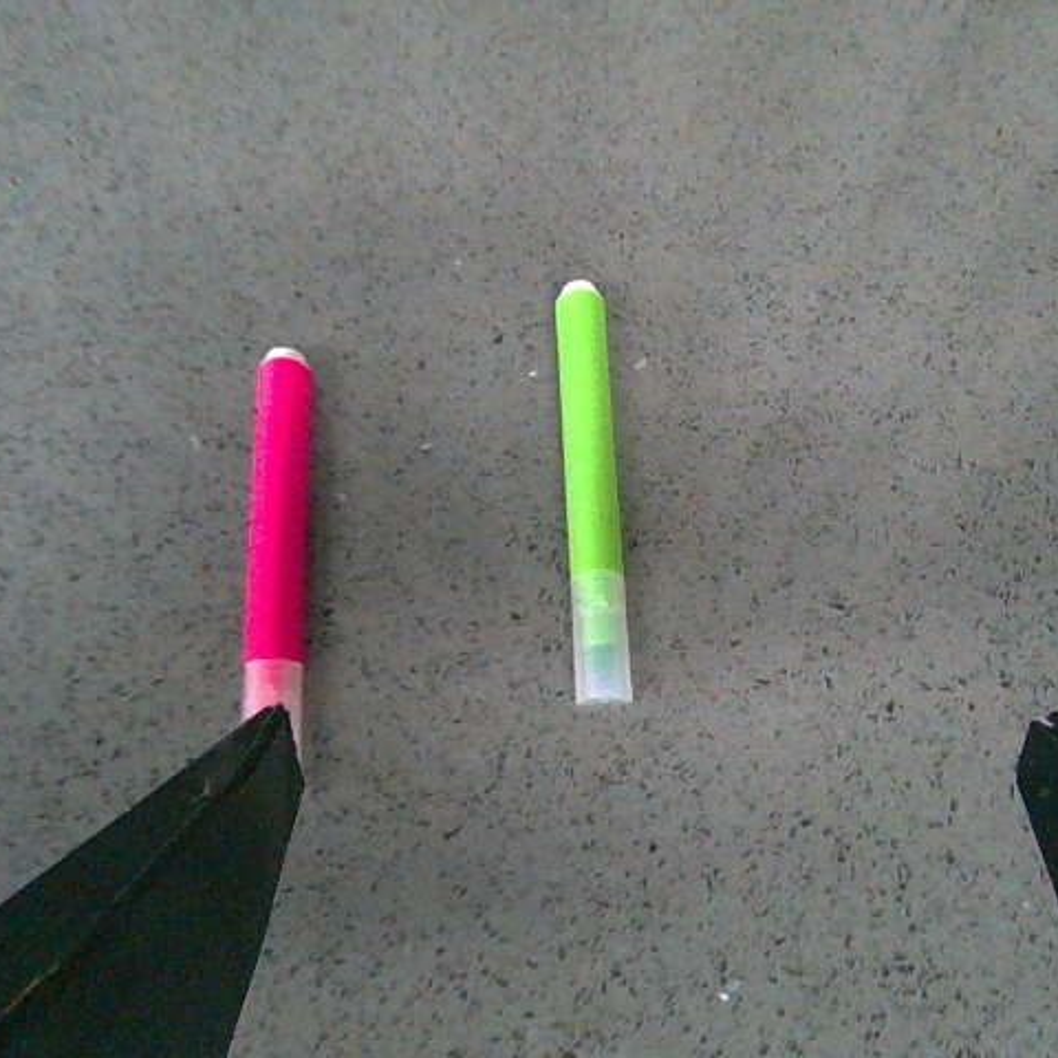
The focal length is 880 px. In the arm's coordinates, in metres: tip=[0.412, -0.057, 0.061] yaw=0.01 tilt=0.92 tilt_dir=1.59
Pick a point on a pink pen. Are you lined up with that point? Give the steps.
Pink pen: pixel (287, 380)
Spot straight below the gripper: (604, 829)
Gap right in the image ≈ -0.096 m
Gap up in the image ≈ 0.124 m
Image right, in the arm's axes = (cos(yaw), sin(yaw)) = (cos(0.01), sin(0.01)) = (1.000, 0.010)
Image up, in the arm's axes = (-sin(yaw), cos(yaw)) = (-0.010, 1.000)
Move = gap right * image right + gap up * image up = -0.096 * (1.000, 0.010) + 0.124 * (-0.010, 1.000) = (-0.097, 0.123) m
Goal = tip + move = (0.412, -0.057) + (-0.097, 0.123) = (0.315, 0.066) m
Length of the move = sqrt((-0.097)^2 + 0.123^2) = 0.157 m
Lined up (within 0.02 m)? 0.157 >= 0.02, so no
